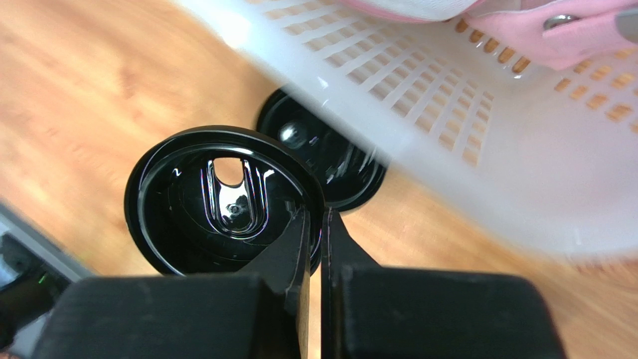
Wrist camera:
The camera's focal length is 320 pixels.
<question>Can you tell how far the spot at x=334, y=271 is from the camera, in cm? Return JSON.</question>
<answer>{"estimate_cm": 7.6}</answer>
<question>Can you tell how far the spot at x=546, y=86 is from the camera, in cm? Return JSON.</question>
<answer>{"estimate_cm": 15.9}</answer>
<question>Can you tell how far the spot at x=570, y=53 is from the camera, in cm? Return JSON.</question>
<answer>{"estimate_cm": 12.2}</answer>
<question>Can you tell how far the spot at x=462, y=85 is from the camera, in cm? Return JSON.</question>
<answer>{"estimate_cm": 16.0}</answer>
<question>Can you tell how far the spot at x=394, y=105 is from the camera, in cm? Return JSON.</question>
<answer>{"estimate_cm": 11.7}</answer>
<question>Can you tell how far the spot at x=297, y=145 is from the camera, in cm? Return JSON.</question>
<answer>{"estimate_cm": 22.0}</answer>
